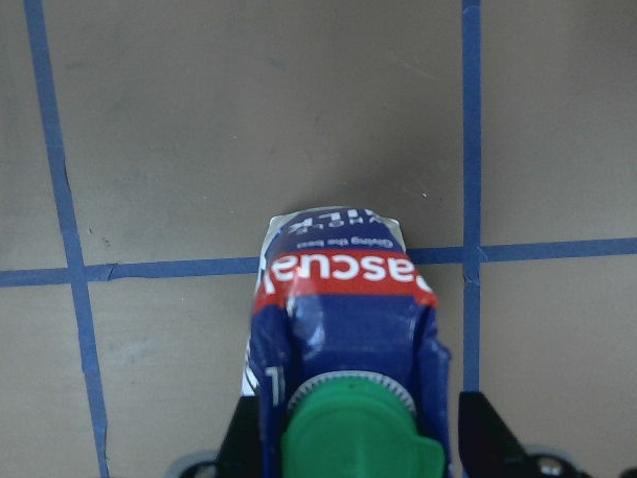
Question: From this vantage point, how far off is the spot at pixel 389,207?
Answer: It's 282 mm away.

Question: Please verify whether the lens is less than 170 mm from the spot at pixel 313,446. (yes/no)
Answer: Yes

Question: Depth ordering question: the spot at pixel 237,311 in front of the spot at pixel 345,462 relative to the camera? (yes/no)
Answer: No

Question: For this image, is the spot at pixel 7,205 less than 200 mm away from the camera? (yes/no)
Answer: No

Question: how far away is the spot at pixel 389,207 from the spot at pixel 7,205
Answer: I'd say 224 mm.

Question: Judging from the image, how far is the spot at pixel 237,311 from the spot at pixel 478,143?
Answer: Estimated: 172 mm.

